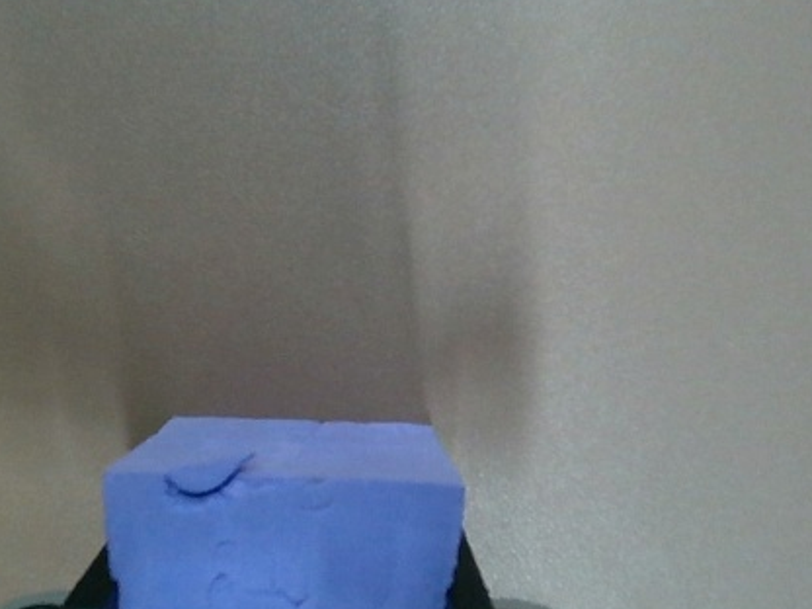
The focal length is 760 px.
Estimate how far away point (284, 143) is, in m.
0.174
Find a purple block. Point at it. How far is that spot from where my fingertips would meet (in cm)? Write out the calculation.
Where the fingertips would meet: pixel (292, 581), depth ≈ 16.4 cm
Purple block: pixel (284, 549), depth ≈ 12.4 cm
Forward = object depth − fingertip depth = 12.4 − 16.4 = -4.0 cm
Right of the fingertips ≈ 0.1 cm
Down from the fingertips ≈ -2.1 cm
Distance = √(forward² + right² + down²) = √((-4.0)² + 0.1² + (-2.1)²) = 4.5 cm
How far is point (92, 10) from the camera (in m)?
0.173
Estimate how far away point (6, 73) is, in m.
0.175
